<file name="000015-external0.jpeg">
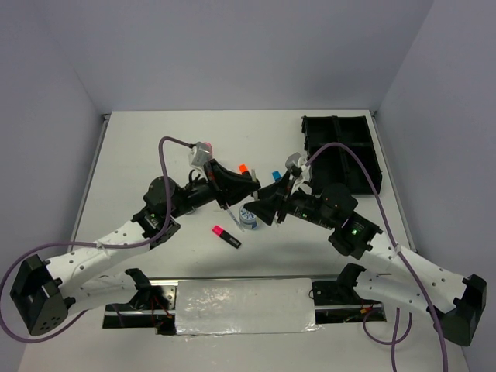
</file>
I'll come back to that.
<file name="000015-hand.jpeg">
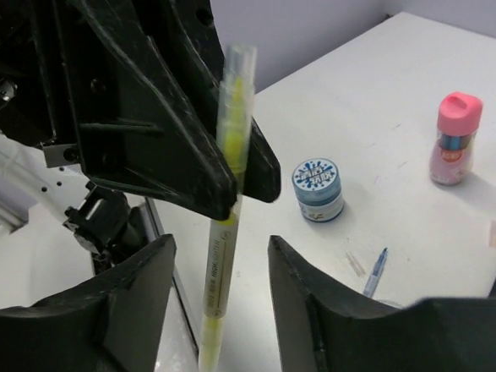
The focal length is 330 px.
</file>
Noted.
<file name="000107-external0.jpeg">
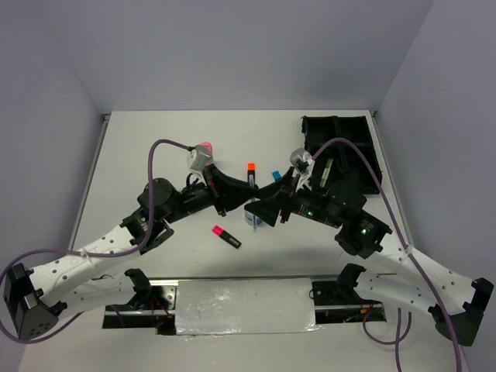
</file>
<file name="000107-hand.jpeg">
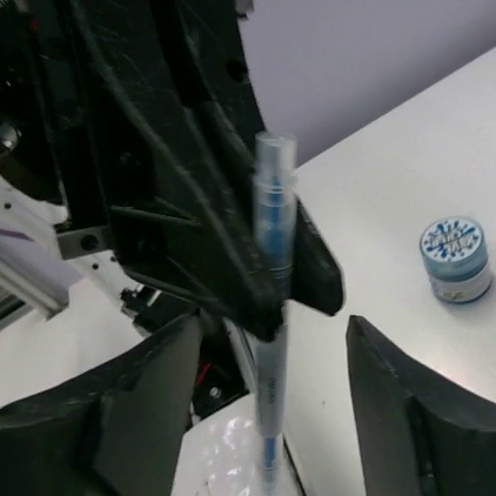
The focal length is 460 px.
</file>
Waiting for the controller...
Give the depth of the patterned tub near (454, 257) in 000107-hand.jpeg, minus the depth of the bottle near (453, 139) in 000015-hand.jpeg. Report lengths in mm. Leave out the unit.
60
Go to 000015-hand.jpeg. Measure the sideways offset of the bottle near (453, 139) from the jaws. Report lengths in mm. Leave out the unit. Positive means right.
266
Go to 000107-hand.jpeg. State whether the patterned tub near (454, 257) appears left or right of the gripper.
right
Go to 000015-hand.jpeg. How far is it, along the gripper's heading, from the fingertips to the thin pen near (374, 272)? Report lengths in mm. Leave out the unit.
114
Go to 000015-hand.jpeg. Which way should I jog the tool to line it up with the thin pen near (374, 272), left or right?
right
